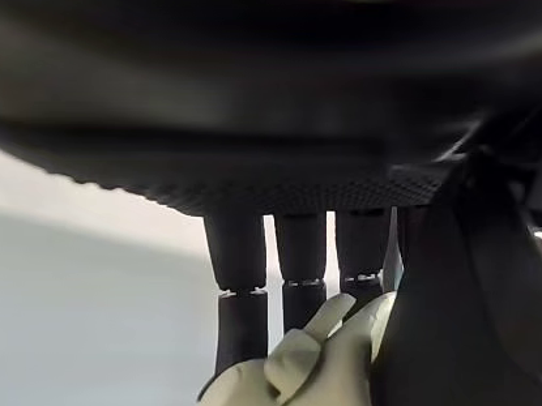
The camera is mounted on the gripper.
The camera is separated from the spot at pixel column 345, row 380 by 81 millimetres.
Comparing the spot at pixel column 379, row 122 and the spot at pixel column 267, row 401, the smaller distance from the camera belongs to the spot at pixel column 379, row 122.
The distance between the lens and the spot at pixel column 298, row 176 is 75 millimetres.
